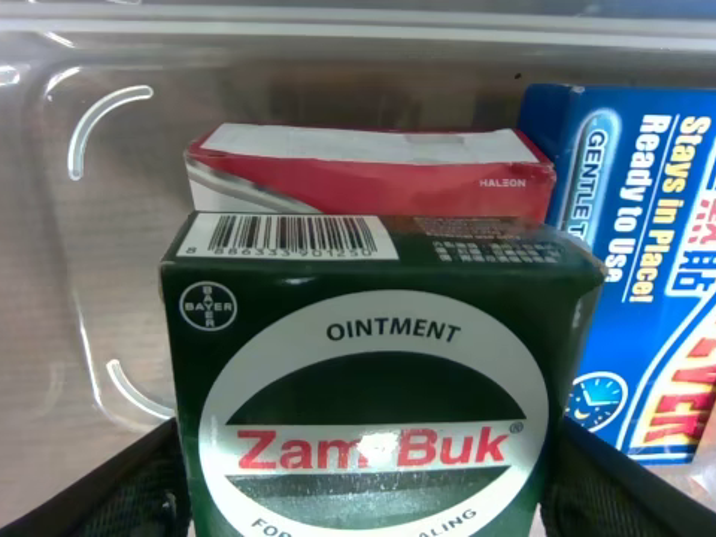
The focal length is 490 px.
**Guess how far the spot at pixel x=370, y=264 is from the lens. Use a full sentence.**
The camera sees the spot at pixel x=370, y=264 at a depth of 6.5 cm.

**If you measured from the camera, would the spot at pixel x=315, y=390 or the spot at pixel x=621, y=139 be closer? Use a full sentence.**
Out of the spot at pixel x=315, y=390 and the spot at pixel x=621, y=139, closest to the camera is the spot at pixel x=315, y=390.

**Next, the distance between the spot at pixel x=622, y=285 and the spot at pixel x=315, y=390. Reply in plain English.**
Straight-line distance, the spot at pixel x=622, y=285 to the spot at pixel x=315, y=390: 7.8 cm.

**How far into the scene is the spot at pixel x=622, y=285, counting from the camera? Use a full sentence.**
From the viewpoint of this photo, the spot at pixel x=622, y=285 is 10.9 cm away.

